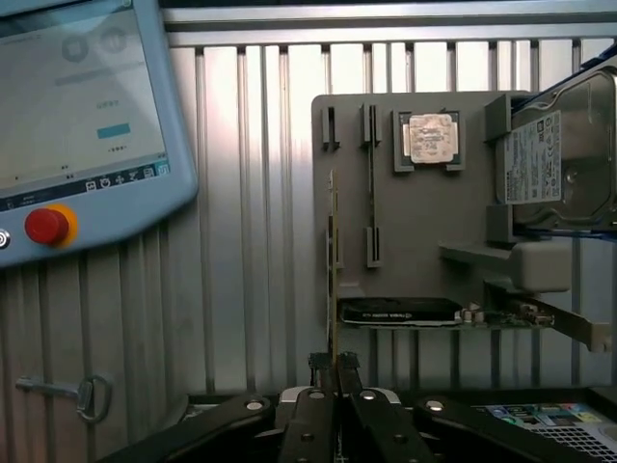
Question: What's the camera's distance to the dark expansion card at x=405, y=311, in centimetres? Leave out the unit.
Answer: 28.6

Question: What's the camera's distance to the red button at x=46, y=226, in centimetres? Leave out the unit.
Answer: 30.3

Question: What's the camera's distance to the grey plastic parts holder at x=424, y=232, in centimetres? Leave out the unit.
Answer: 35.5

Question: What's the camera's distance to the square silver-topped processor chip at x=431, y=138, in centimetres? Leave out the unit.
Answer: 33.9

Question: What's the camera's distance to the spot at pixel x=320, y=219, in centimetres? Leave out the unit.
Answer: 35.8

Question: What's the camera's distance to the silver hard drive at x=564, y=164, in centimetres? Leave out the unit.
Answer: 25.4

